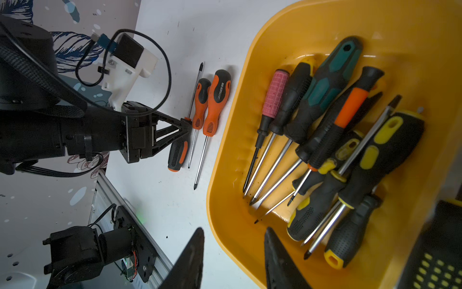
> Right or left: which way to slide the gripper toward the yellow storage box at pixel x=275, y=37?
right
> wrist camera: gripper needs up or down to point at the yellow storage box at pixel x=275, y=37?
up
